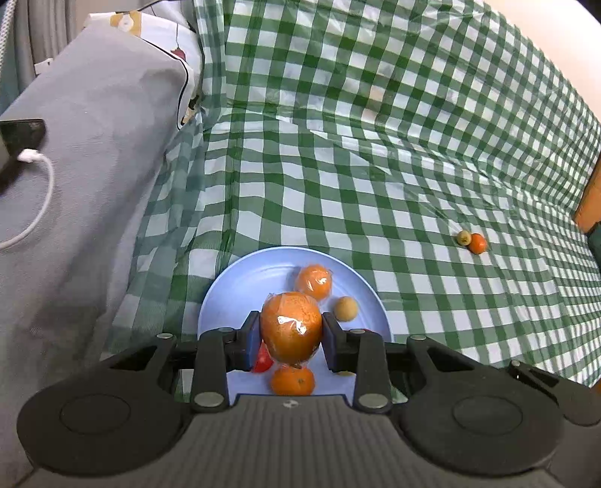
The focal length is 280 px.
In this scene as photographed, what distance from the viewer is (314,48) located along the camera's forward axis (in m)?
0.431

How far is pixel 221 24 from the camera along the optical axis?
347 millimetres

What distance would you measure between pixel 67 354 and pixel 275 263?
229mm

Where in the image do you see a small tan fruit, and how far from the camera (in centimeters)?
(346, 309), 29.1 centimeters

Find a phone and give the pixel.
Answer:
[21,145]

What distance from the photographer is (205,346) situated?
3.39 inches

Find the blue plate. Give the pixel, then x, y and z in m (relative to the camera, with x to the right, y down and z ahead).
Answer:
(233, 285), at (-0.060, 0.036, 0.277)

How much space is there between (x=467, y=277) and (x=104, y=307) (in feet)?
1.636

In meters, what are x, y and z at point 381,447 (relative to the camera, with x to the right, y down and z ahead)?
(0.017, 0.039, 0.043)

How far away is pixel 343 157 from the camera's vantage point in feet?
1.507

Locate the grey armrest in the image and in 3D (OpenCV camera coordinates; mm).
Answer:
[94,158], at (-177, -82, 192)

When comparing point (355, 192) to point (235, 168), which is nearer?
point (235, 168)

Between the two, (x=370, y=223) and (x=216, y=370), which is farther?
(x=370, y=223)

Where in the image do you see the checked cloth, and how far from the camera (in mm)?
(376, 169), 458 mm

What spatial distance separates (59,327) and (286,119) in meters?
0.497

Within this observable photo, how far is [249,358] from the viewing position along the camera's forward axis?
0.096 metres

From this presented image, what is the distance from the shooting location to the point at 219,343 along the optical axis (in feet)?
0.291

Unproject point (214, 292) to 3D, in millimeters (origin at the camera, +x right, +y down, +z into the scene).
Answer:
(-75, 40, 258)

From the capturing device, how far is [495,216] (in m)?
0.509

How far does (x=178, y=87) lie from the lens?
33.9 centimetres

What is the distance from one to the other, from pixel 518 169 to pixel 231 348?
0.919 meters

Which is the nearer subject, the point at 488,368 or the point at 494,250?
the point at 488,368
